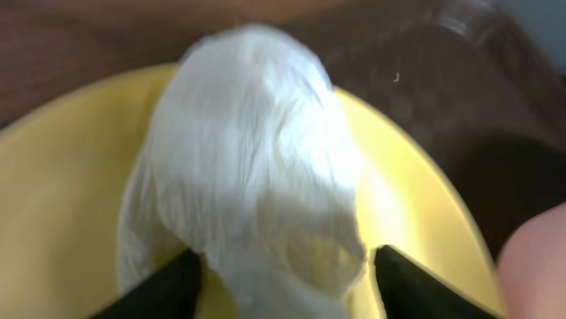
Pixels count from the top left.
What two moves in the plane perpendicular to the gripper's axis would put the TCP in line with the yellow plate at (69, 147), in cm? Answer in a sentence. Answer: In the tool frame, pointing the fingers straight at the yellow plate at (69, 147) calls for a shift of 7 centimetres left and 3 centimetres up.
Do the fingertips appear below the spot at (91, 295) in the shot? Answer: No.
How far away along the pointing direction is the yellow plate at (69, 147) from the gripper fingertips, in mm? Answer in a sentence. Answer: The fingertips would come level with the yellow plate at (69, 147) after a forward move of 16 millimetres.
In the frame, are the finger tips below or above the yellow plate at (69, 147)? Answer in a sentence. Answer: The finger tips appear below the yellow plate at (69, 147) in the frame.
